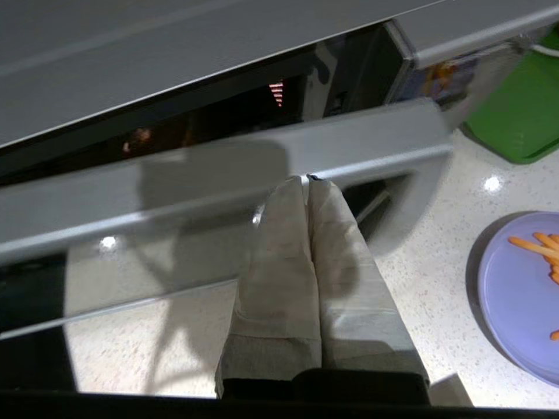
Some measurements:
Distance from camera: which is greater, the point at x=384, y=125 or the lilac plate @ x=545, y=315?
lilac plate @ x=545, y=315

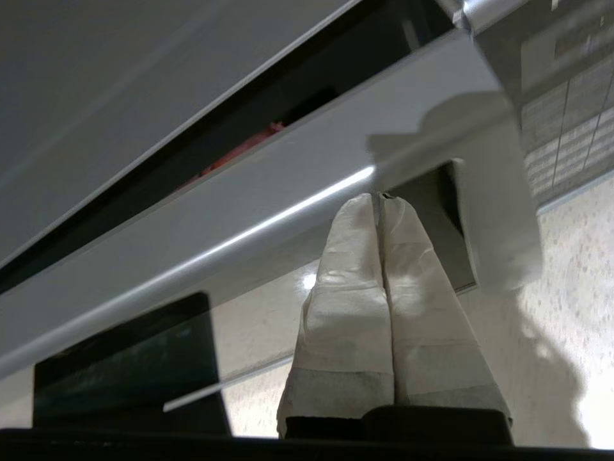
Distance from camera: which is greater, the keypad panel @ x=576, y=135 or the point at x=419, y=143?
keypad panel @ x=576, y=135

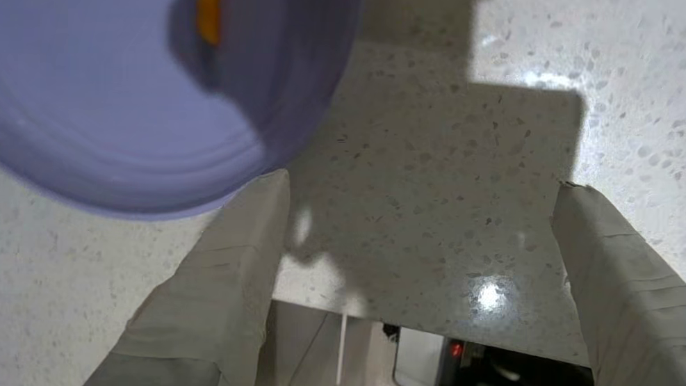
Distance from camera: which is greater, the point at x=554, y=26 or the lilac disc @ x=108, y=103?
lilac disc @ x=108, y=103

